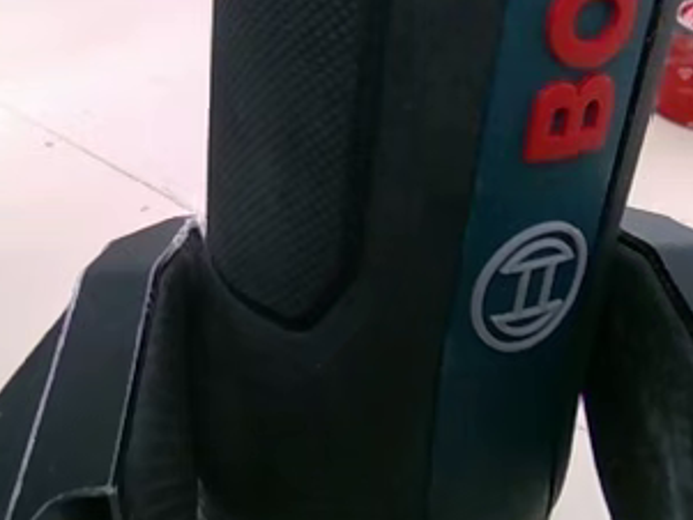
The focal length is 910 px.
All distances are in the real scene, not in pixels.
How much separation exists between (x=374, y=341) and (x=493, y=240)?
0.012 m

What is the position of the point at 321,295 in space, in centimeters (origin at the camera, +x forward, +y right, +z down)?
(6.8, -0.2, 0.3)

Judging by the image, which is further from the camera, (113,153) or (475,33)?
(113,153)

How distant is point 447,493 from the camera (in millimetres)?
77

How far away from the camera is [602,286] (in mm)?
76

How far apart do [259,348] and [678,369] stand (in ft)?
0.106

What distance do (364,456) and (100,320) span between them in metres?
0.024

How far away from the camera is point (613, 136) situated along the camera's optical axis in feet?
0.222

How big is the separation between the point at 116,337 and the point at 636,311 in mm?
43

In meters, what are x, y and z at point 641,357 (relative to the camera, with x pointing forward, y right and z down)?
(0.075, 0.024, 0.008)

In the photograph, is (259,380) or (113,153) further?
(113,153)

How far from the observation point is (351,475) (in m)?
0.076

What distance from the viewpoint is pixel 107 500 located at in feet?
0.193

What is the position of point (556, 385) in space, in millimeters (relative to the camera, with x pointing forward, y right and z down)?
(77, 18, 11)

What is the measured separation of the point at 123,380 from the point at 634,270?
0.140ft

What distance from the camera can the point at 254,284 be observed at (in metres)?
0.072

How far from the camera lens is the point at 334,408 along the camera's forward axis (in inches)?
2.85

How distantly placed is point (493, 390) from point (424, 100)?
2.5 centimetres

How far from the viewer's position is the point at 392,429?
73 mm

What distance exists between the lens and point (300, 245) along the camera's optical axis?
6.8cm
